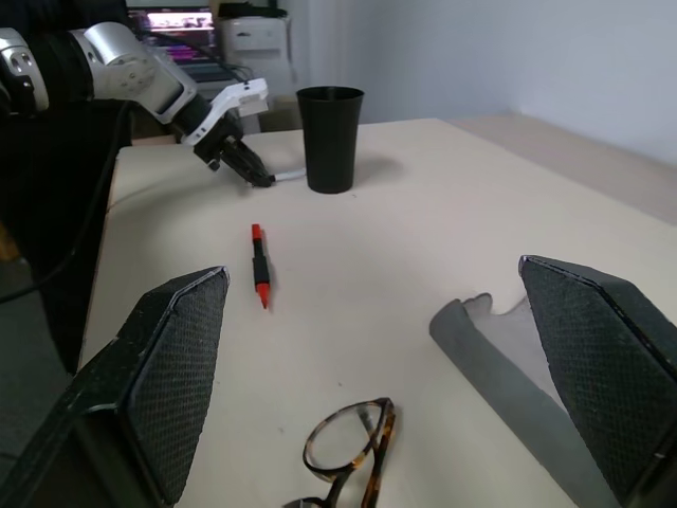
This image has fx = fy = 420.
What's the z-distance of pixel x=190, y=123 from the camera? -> 47.0 cm
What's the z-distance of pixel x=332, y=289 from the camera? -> 35.9 cm
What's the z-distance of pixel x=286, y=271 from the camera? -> 38.2 cm
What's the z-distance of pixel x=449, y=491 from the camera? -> 21.4 cm
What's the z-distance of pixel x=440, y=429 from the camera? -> 24.6 cm
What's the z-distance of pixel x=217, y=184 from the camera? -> 53.9 cm
